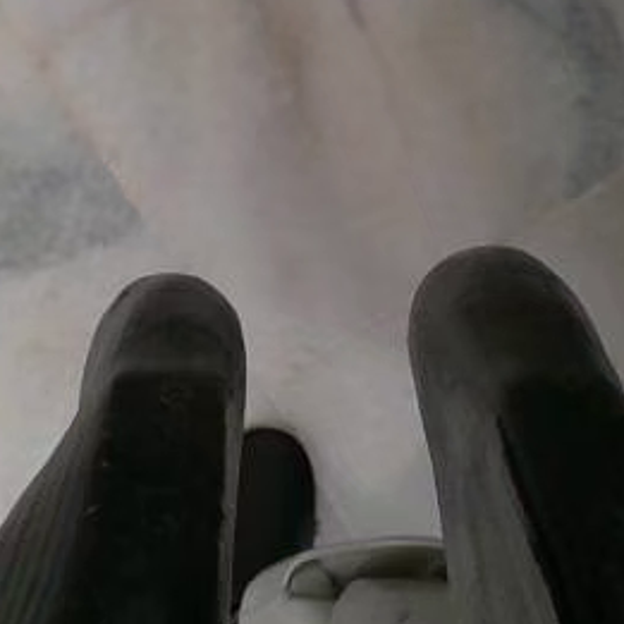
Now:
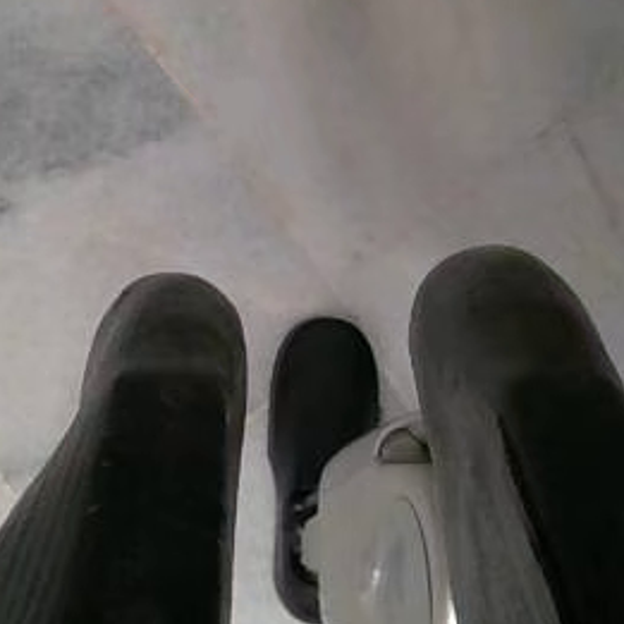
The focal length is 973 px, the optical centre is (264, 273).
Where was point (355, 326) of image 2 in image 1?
[293, 436]
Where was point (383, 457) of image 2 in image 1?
[291, 590]
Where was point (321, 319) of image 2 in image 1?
[260, 429]
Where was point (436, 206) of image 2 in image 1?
[376, 321]
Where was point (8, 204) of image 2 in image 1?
out of view
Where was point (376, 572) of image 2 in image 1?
out of view
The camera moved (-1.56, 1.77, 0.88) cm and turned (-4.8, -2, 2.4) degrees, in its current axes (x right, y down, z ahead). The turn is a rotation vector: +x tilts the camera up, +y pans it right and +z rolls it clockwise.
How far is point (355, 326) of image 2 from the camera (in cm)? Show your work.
Match in image 1: (293, 436)
Lens distortion: small
Corrected for the turn = (293, 436) rotated by (4.8, 2, -2.4) degrees = (332, 351)
Disparity in y = 351 - 326 = 25 px
Pixels from centre = 351 - 273 = 78 px
Depth = (focal length * move down - pixels from centre * move ahead) / disparity = (973 * 1.77 - 78 * 0.88) / 25 = (1722.21 - 68.64) / 25 = 1653.57 / 25 = 66.1 cm
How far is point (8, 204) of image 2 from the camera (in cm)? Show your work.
Match in image 1: out of view, so can't triangulate
Depth: about 64.1 cm
